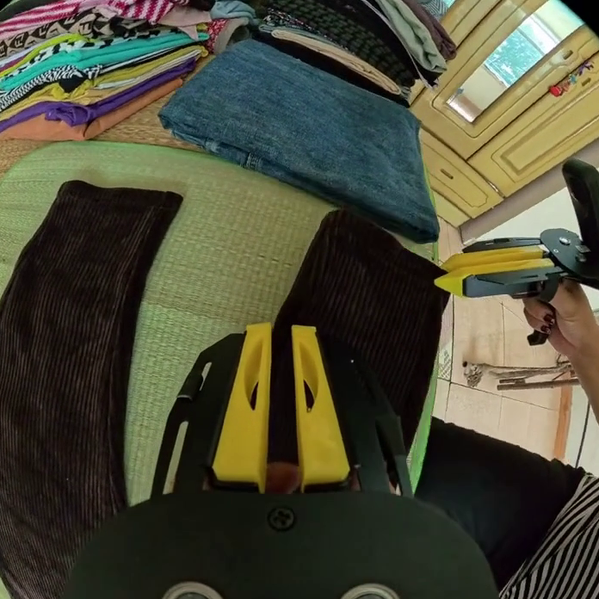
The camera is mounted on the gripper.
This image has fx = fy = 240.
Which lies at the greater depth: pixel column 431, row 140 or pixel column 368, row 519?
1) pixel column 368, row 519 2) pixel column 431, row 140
2) pixel column 431, row 140
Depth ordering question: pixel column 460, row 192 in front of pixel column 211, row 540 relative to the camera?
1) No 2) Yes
1) No
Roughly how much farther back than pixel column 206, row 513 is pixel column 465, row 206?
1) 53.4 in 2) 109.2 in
1) 53.4 in
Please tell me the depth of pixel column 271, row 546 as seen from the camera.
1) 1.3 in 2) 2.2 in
1) 1.3 in
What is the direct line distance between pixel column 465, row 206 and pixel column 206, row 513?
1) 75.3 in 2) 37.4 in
1) 75.3 in
